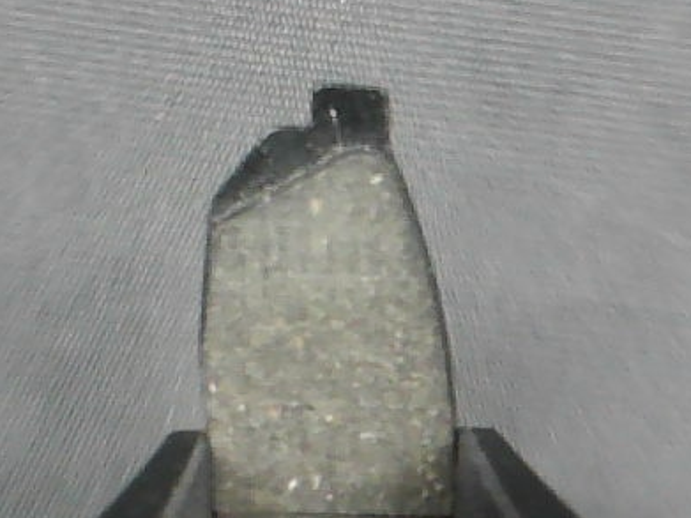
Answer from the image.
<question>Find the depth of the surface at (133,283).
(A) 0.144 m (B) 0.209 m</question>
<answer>B</answer>
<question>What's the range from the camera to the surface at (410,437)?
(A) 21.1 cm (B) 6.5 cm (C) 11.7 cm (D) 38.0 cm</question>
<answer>C</answer>
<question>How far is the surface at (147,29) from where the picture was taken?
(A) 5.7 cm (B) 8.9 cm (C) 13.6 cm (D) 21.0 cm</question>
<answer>D</answer>
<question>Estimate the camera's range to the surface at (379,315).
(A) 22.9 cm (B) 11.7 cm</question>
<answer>B</answer>
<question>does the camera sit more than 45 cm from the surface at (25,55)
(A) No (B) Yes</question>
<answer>A</answer>
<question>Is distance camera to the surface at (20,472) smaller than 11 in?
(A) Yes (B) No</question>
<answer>A</answer>
